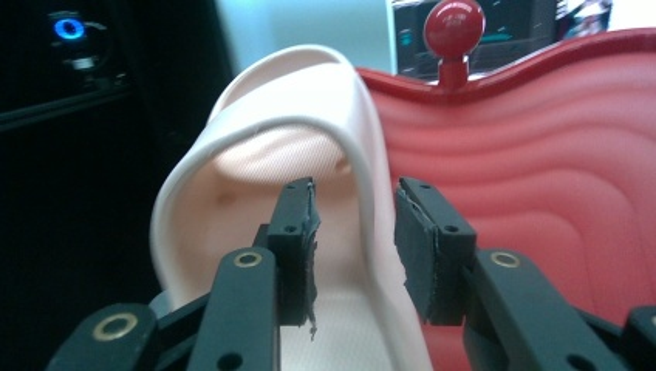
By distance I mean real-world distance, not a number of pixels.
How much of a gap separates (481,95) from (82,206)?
1.198m

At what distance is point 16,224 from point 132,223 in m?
0.324

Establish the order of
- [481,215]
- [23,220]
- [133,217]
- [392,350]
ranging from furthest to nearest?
[133,217]
[23,220]
[481,215]
[392,350]

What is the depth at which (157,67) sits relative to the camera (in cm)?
121.8

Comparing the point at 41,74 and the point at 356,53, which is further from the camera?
the point at 356,53

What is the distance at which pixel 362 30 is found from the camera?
1.323 metres

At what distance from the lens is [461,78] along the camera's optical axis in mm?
193

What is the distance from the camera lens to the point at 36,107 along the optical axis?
90.8 centimetres

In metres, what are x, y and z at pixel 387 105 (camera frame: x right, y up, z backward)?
(0.038, 0.051, -0.210)

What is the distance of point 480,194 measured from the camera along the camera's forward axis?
0.169m

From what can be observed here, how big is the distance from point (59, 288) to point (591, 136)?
1.263m

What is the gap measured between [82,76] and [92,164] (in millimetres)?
269

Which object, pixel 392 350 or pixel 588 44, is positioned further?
pixel 588 44

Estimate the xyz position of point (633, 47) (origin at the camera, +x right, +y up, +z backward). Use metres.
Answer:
(0.163, 0.074, -0.177)

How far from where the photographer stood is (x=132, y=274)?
1.172 m

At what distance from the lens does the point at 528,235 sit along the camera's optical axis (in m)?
0.149

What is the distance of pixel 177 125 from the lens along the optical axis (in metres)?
1.316
